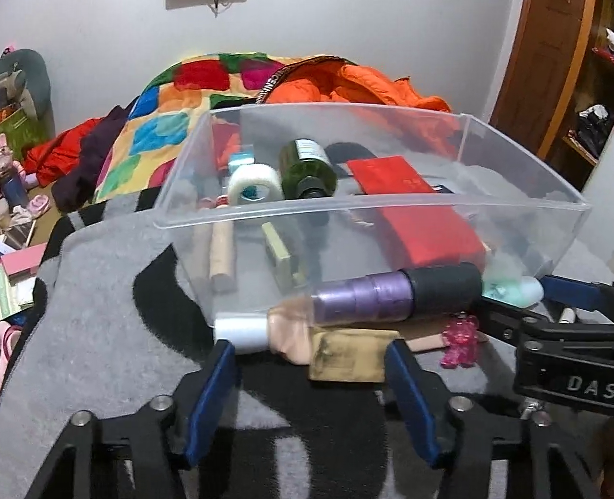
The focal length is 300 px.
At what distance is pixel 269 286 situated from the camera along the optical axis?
130 mm

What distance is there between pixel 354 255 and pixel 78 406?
0.16 meters

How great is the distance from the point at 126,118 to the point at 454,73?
2045 millimetres

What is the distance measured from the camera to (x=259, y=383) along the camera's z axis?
122mm

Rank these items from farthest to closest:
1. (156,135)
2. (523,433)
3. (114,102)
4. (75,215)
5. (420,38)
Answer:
1. (420,38)
2. (114,102)
3. (156,135)
4. (75,215)
5. (523,433)

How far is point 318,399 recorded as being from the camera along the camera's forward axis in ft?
0.38

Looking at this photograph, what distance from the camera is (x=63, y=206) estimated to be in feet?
1.93

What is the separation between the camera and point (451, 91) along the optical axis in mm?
1769

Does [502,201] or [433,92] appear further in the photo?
[433,92]

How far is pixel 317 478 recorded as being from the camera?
0.291 feet

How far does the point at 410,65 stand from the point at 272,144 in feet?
6.20

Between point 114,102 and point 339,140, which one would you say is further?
point 114,102

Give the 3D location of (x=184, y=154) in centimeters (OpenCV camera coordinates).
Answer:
(-6.4, -5.0, 14.0)

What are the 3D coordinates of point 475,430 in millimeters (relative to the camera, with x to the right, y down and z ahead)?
(44, 46, 56)

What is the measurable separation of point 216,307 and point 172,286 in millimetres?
48

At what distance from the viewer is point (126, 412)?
103 mm

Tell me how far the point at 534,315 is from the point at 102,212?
32.7cm

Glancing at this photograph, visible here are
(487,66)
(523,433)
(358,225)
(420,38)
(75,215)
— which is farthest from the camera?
(487,66)

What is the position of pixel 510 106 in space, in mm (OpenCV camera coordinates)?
(1515, -1116, 1642)

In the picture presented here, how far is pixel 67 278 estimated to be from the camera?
163 millimetres

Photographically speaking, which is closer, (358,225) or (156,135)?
(358,225)

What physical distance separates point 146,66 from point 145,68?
0.049 ft

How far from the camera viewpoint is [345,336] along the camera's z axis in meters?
0.12
